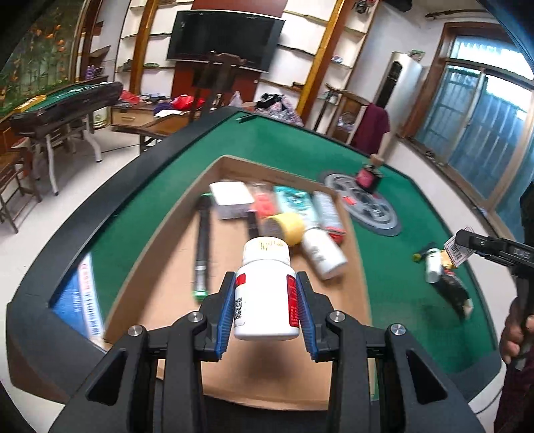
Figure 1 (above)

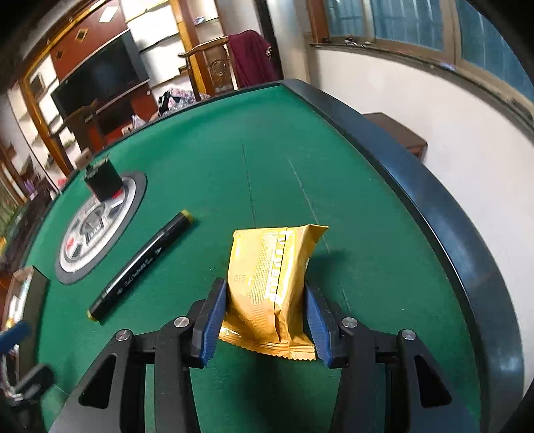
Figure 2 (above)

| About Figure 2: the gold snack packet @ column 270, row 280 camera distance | 0.103 m |
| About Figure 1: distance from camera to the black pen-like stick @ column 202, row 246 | 0.204 m |
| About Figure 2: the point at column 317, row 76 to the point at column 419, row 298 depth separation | 1.372 m |
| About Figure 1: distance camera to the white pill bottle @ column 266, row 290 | 0.097 m |
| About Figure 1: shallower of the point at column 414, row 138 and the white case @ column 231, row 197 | the white case @ column 231, row 197 |
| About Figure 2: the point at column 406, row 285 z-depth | 0.114 m |
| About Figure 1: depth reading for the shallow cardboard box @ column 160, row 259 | 0.176 m |
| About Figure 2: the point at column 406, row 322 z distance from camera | 0.099 m |
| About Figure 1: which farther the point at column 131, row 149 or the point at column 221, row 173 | the point at column 131, row 149 |
